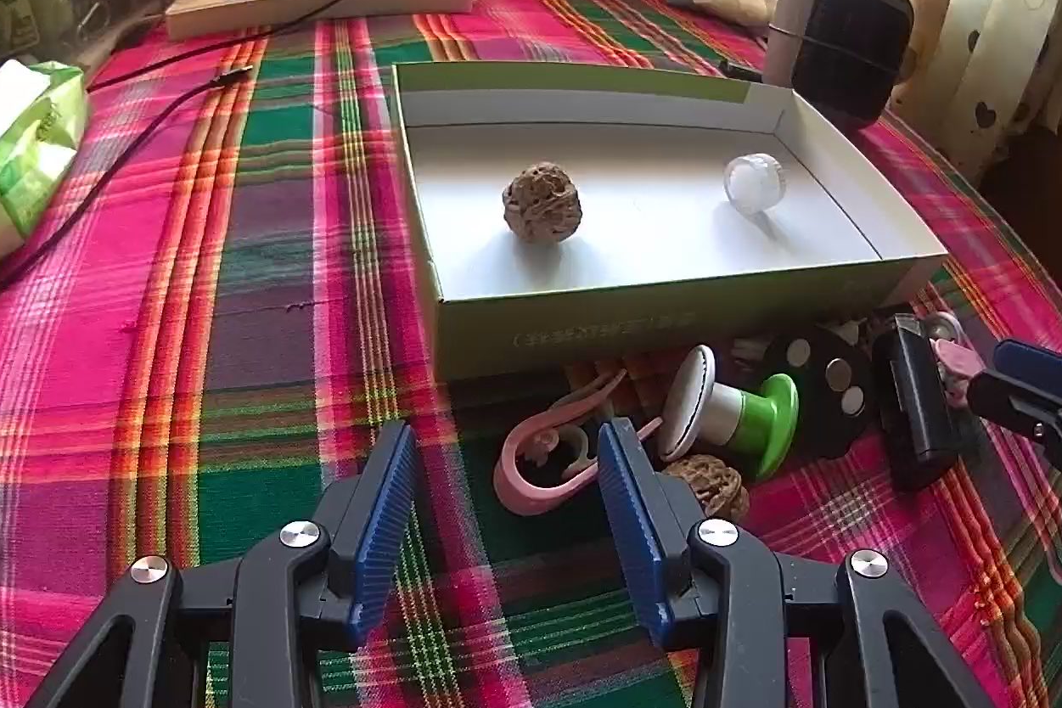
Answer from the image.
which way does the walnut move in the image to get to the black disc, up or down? down
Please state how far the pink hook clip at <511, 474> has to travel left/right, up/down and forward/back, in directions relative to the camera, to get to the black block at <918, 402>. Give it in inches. right: 5.6 inches, up: 0.2 inches, forward: 0.7 inches
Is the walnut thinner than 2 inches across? yes
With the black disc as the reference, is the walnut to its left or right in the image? left
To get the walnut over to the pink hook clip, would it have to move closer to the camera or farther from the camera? closer
